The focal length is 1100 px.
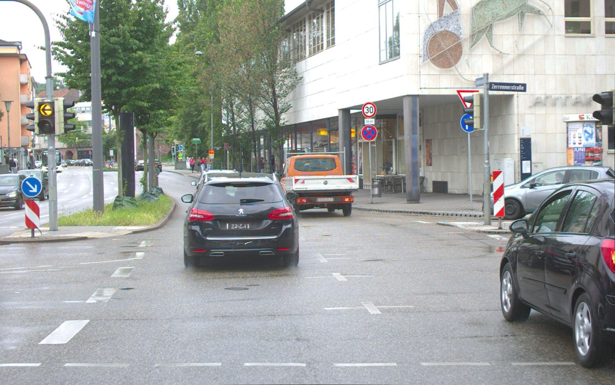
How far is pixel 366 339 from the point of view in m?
10.2

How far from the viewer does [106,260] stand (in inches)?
744

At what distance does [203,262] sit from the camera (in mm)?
16264

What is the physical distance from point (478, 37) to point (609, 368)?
104 feet

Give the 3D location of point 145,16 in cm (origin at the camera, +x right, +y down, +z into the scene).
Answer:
(-457, -489, 3138)

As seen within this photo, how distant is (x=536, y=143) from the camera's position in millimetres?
37620

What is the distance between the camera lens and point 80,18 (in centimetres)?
3330

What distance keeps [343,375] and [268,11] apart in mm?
56468

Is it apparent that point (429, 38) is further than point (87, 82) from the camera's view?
Yes

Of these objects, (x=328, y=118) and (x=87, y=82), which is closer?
(x=87, y=82)

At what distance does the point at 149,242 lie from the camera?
75.6 feet

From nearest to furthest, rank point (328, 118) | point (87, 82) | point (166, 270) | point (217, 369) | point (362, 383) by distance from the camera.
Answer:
point (362, 383) < point (217, 369) < point (166, 270) < point (87, 82) < point (328, 118)

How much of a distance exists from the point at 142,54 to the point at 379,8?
13.1 metres

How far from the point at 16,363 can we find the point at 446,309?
5046 mm

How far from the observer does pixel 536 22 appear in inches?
1549

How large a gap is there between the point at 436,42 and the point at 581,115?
19.8 feet

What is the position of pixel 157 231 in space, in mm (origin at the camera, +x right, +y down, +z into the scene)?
(-3578, 1034, 26480)

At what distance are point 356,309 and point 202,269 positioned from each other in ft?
14.2

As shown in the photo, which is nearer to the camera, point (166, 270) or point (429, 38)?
point (166, 270)

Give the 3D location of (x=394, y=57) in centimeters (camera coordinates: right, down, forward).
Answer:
(334, -489, 4117)

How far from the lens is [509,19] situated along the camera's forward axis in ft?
128

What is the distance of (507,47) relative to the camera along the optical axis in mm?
39132

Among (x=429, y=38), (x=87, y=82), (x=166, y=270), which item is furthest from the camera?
(x=429, y=38)
